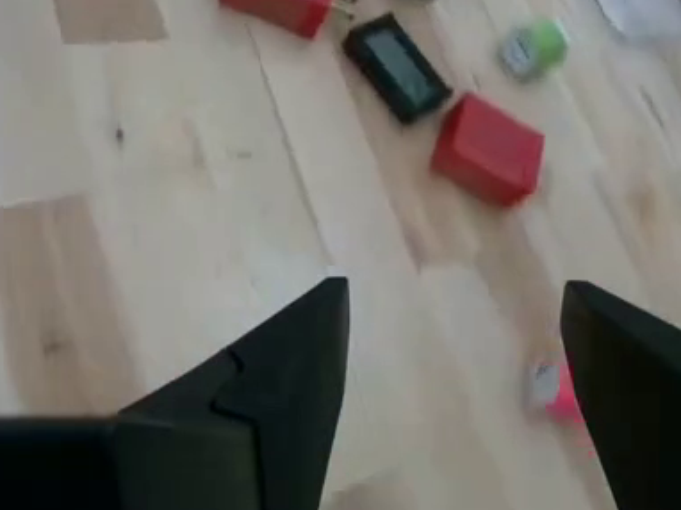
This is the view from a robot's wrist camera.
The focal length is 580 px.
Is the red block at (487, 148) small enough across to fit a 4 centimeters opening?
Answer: Nope
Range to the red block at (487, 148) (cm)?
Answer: 31.9 centimeters
